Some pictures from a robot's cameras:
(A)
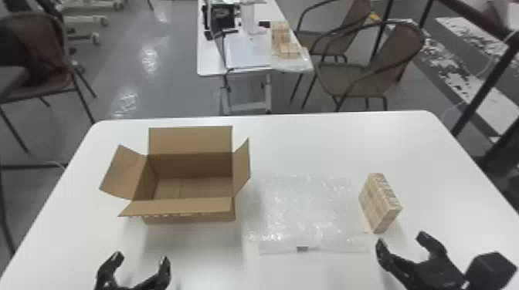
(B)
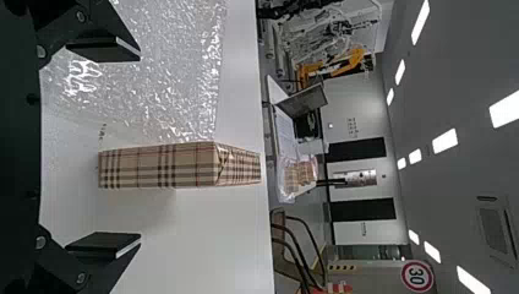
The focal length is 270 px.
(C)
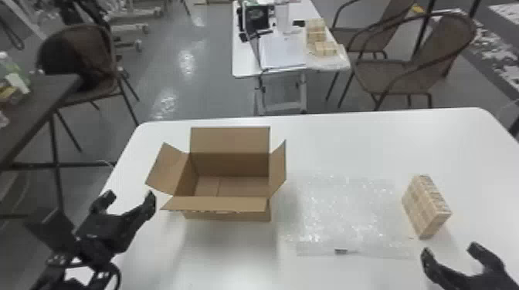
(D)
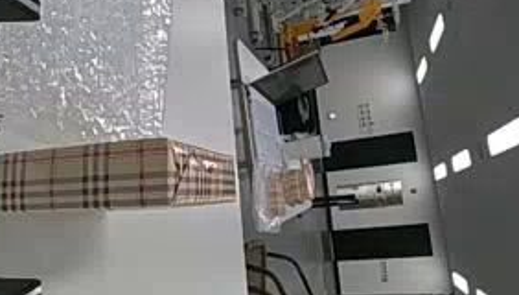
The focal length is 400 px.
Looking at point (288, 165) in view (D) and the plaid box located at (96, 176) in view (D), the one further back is point (288, 165) in view (D).
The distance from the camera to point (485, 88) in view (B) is 3.05 metres.
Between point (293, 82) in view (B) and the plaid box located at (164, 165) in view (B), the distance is 5.01 metres.
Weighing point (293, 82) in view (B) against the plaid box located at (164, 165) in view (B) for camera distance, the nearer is the plaid box located at (164, 165) in view (B).
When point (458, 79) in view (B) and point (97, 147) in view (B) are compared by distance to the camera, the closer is point (97, 147) in view (B).
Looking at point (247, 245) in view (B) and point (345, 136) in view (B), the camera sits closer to point (247, 245) in view (B).
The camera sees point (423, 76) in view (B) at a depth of 4.53 metres.
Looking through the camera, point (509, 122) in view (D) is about 4.20 metres away.
